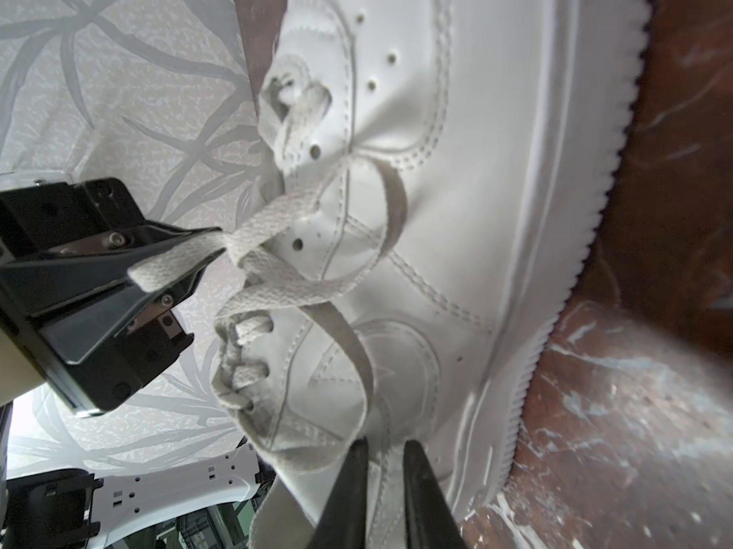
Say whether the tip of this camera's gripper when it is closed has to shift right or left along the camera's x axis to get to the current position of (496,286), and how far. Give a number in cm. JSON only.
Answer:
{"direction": "right", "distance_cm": 3.2}

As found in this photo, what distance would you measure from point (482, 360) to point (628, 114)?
0.232 feet

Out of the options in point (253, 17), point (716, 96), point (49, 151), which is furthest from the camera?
point (49, 151)

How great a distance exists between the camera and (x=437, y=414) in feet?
0.321

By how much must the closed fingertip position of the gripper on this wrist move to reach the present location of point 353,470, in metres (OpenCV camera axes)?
(-0.007, -0.005, -0.016)

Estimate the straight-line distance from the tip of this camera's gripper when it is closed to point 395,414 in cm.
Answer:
1.2

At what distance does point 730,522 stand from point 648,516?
0.87 inches

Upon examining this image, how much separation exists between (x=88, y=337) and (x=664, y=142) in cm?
20.5

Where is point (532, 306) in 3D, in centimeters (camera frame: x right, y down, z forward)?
(5.0, 0.9, 9.0)

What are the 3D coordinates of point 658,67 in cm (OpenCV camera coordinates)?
(6.6, -4.4, 6.7)

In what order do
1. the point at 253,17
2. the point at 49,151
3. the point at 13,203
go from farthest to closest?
the point at 49,151 > the point at 253,17 > the point at 13,203

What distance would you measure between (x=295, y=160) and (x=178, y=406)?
2.897ft

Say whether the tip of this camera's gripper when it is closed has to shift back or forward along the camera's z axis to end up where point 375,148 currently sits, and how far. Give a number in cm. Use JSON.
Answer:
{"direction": "back", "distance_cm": 1.8}

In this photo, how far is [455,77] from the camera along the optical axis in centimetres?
6.5

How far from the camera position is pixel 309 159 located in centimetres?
8.7

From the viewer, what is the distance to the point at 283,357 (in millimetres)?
97

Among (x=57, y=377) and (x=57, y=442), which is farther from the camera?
(x=57, y=442)

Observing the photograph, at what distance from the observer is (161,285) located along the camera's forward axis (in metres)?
0.128

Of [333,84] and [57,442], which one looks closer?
[333,84]

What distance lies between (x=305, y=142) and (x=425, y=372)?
71mm

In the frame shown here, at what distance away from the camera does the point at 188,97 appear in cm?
60.8

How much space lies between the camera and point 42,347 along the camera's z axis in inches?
5.48

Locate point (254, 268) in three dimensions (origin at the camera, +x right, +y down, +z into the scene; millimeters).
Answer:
(-35, -2, 98)

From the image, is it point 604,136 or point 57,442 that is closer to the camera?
point 604,136

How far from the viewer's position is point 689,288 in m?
0.070

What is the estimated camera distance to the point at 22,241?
0.486ft
